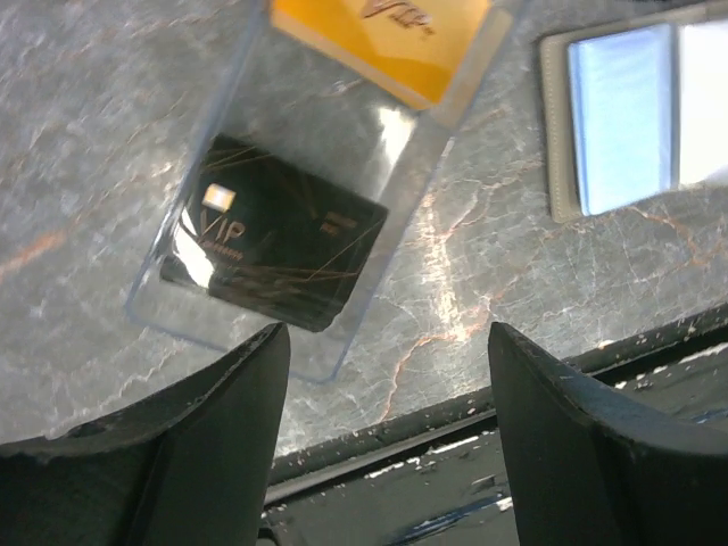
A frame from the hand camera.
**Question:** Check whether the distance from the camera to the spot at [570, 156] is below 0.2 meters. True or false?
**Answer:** false

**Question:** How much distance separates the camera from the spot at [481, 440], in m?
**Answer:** About 0.338 meters.

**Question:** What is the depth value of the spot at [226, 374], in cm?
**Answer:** About 10.4 centimeters.

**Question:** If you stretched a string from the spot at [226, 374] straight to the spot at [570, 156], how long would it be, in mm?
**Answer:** My estimate is 246 millimeters.

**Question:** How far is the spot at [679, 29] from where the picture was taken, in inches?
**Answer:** That's 10.4 inches.

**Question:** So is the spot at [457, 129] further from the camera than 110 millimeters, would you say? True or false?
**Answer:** true

